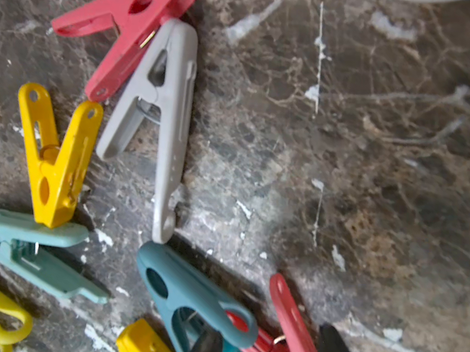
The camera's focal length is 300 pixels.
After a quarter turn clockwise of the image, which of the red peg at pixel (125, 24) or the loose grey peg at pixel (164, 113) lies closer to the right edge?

the red peg

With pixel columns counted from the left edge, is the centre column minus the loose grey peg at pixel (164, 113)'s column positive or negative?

positive

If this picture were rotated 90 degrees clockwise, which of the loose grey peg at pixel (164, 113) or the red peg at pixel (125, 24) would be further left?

the loose grey peg

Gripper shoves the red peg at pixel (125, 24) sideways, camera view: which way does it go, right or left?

left

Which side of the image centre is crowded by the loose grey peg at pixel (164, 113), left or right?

left

